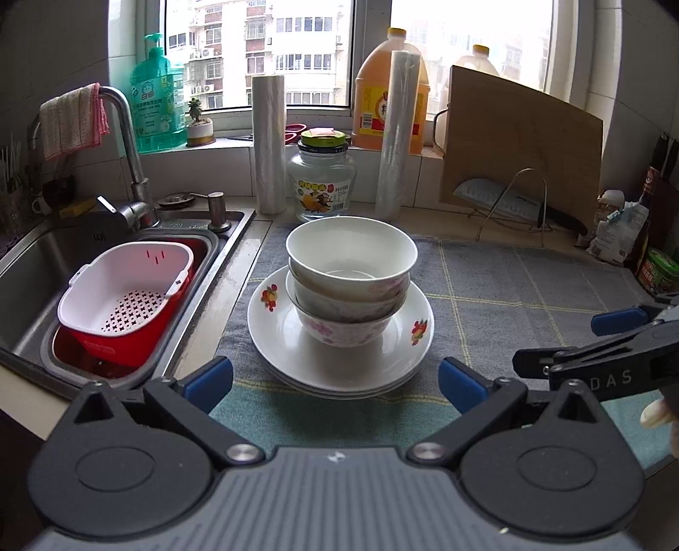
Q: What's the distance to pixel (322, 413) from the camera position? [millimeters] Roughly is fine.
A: 257 millimeters
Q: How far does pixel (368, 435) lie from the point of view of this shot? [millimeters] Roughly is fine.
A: 242 millimeters
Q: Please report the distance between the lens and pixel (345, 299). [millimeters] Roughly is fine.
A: 234 millimeters
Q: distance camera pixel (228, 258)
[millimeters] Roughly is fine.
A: 431 millimeters
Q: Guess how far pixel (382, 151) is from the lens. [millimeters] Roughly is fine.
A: 486 millimeters
